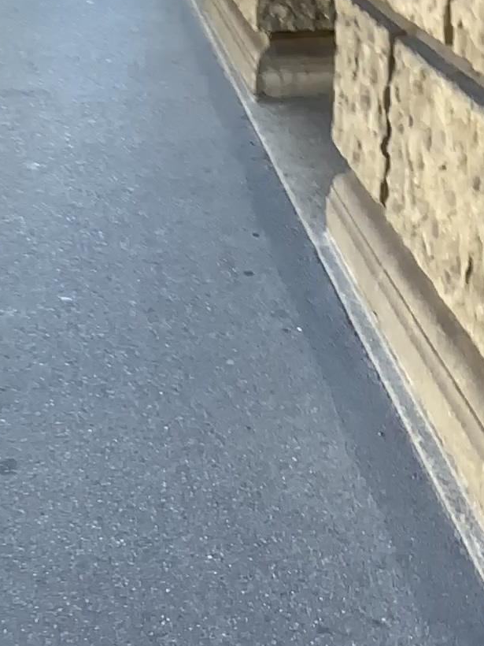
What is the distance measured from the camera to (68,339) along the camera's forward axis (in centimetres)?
320

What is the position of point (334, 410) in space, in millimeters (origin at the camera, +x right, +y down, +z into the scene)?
(203, 191, 2850)

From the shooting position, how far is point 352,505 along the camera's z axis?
2.51m

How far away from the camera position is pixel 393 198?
9.91 feet

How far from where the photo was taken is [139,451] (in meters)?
2.70

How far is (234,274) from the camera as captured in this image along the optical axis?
3.58m

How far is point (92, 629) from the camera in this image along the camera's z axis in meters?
2.17

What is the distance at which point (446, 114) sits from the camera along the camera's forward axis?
98.2 inches

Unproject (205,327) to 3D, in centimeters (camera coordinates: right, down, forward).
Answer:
(-10, 1, 326)

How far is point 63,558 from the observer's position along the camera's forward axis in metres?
2.35

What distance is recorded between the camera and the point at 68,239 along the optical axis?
12.7ft
